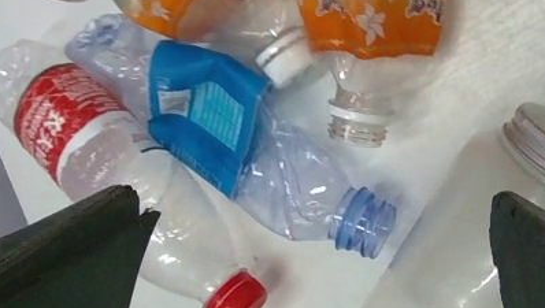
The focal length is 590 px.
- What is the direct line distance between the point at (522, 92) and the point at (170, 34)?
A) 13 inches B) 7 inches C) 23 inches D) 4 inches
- B
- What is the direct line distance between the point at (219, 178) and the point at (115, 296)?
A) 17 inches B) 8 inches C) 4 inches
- B
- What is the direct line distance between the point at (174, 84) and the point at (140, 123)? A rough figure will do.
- 2 inches
